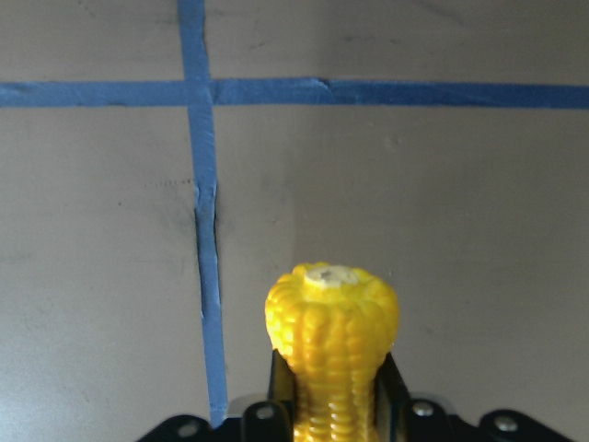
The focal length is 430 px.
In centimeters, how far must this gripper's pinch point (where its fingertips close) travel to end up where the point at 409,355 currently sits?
8.9

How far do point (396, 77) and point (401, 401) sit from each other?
12.2 centimetres

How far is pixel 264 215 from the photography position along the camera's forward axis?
7.71 inches

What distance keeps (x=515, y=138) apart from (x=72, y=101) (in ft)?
0.62

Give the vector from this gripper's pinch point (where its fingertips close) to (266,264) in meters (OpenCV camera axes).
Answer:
(-0.027, -0.037, 0.046)

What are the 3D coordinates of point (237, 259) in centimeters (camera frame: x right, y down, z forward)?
(-2.9, 1.9, 20.5)

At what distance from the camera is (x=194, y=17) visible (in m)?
0.16

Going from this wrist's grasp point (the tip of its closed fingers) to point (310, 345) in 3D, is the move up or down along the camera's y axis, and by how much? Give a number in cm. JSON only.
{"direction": "up", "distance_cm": 1.8}

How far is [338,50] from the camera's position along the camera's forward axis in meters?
0.17

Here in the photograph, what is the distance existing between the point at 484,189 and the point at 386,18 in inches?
3.42

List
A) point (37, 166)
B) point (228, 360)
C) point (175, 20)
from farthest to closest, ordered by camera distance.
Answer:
point (228, 360) → point (37, 166) → point (175, 20)

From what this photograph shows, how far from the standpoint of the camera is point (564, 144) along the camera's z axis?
188 mm

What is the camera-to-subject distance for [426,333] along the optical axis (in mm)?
227

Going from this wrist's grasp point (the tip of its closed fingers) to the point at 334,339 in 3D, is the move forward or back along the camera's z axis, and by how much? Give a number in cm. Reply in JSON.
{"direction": "back", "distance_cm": 2.4}

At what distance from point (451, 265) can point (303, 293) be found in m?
0.10

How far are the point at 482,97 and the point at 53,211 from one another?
194mm

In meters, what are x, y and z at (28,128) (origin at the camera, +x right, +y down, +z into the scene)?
(-0.112, -0.038, 0.176)

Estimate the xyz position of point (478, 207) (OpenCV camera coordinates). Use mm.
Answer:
(84, -6, 199)

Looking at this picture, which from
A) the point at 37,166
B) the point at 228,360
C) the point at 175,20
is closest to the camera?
the point at 175,20

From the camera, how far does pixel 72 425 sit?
24.5 centimetres

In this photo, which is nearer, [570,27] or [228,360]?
[570,27]

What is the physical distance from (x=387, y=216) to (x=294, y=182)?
4.7 cm

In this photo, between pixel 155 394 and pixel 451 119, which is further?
pixel 155 394

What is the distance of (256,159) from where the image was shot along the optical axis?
0.608ft

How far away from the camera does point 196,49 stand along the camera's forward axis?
167mm

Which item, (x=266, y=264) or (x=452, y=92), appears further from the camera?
(x=266, y=264)

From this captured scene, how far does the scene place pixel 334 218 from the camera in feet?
0.65
